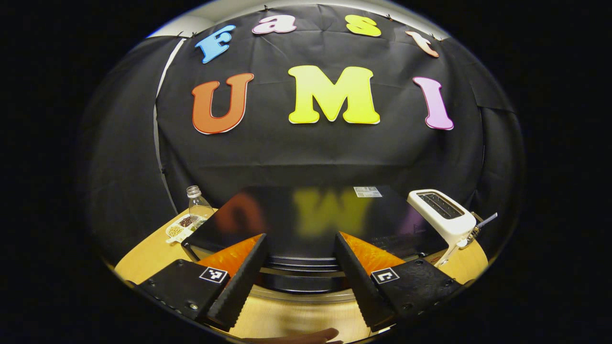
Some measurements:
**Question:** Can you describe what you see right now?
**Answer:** A fisheye view shows a glossy black object on a table between two gripper fingers, with a bottle to the left, a white appliance-like object to the right, and colourful letters on a black cloth behind.

**Question:** Can you tell if the spot at x=225, y=237 is closer to the camera than the spot at x=366, y=154?
**Answer:** Yes.

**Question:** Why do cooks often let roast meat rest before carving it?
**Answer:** Resting helps the meat keep more of its juices when it is cut.

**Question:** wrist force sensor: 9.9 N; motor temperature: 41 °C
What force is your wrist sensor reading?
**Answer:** 9.9 N

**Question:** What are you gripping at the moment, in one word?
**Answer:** Nothing

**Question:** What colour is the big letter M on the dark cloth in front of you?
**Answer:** Yellow

**Question:** I'm trying to figure out how much farther back the spot at x=358, y=136 is than the spot at x=408, y=252. Any idea? In cm, please. Number only.
**Answer:** 38.5

**Question:** Can you tell how far the spot at x=282, y=103 is from the camera? In cm, please. Number only.
**Answer:** 47.9

**Question:** Camera distance of the spot at x=306, y=215? In cm, please. Number only.
**Answer:** 19.7

